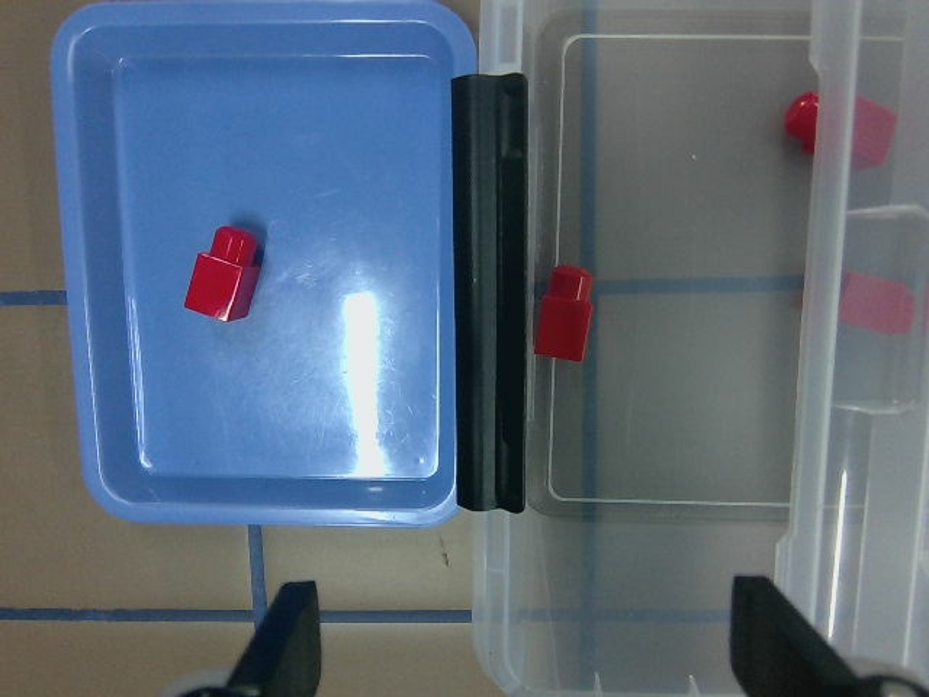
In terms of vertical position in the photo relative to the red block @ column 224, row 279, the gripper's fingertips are further down.
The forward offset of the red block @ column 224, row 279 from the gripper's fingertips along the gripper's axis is 27.2 centimeters.
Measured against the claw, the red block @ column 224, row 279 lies left.
